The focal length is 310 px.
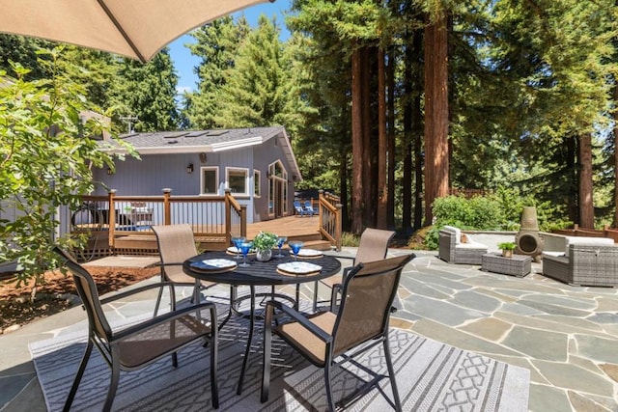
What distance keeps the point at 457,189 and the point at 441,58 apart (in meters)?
4.02

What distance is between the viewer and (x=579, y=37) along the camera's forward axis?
874cm

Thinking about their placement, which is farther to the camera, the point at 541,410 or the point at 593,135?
the point at 593,135

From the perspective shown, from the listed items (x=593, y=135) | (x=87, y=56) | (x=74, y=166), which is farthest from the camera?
(x=87, y=56)

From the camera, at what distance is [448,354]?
285cm

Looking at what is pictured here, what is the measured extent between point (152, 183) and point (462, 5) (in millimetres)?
11101

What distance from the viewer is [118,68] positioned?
65.5 feet

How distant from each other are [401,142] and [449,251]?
930 centimetres

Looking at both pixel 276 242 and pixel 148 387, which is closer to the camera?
pixel 148 387

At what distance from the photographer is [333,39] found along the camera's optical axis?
35.2 feet

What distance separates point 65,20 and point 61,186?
7.61 feet

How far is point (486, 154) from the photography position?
17.0 metres

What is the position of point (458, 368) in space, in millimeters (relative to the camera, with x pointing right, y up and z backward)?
(1277, -1389, -2627)

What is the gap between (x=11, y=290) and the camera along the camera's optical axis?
436 centimetres

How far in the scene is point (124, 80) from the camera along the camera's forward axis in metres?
22.3

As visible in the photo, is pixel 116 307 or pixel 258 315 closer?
pixel 258 315

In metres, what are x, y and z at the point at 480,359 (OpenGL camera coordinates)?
(1.55, -1.39, -2.78)

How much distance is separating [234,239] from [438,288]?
11.7 feet

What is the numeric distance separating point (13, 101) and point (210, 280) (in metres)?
2.87

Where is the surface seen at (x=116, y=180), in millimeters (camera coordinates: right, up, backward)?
(-6769, 882, -10781)

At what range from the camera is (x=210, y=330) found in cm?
221

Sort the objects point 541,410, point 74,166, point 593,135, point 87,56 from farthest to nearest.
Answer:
1. point 87,56
2. point 593,135
3. point 74,166
4. point 541,410

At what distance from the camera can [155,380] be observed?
2.41 meters
